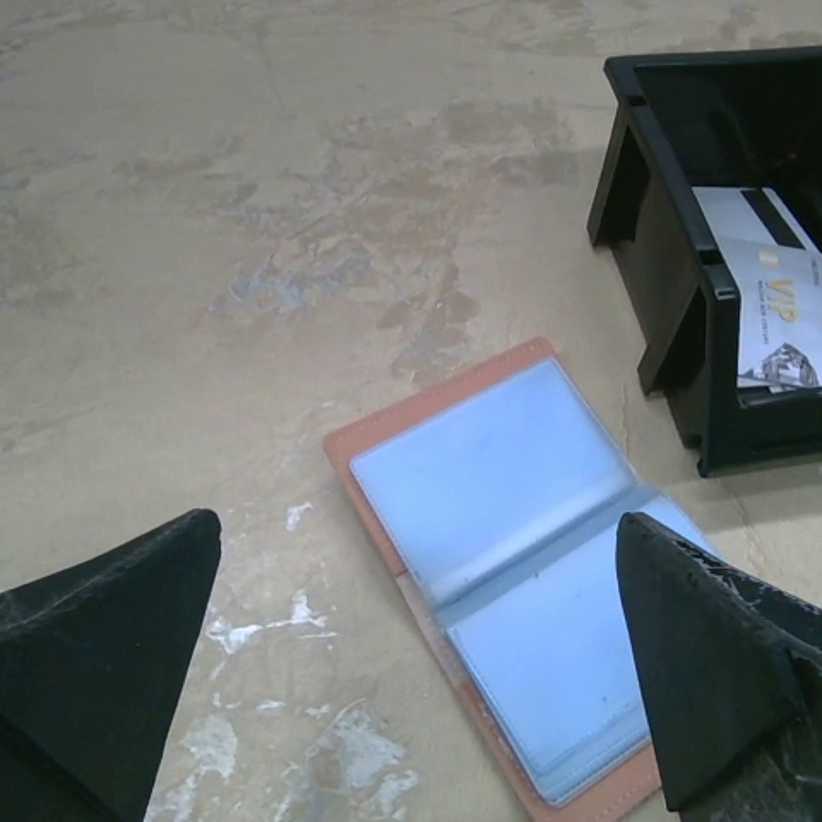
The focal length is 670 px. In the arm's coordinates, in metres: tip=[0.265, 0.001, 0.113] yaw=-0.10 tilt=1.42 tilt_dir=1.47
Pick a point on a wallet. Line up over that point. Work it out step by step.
Wallet: pixel (490, 488)
Going straight down, the gripper lands at: (431, 648)
Gap right in the picture ≈ 0.021 m
Gap up in the picture ≈ 0.053 m
Picture right, in the arm's axes = (cos(yaw), sin(yaw)) = (cos(-0.10), sin(-0.10)) = (0.995, -0.100)
Picture up, in the arm's axes = (-sin(yaw), cos(yaw)) = (0.100, 0.995)
Move = gap right × picture right + gap up × picture up = 0.021 × (0.995, -0.100) + 0.053 × (0.100, 0.995) = (0.026, 0.051) m
Target = tip + move = (0.265, 0.001) + (0.026, 0.051) = (0.291, 0.052) m
Distance to move = √(0.026² + 0.051²) = 0.057 m
Lined up to begin with (within 0.02 m)? 0.057 ≥ 0.02, so no
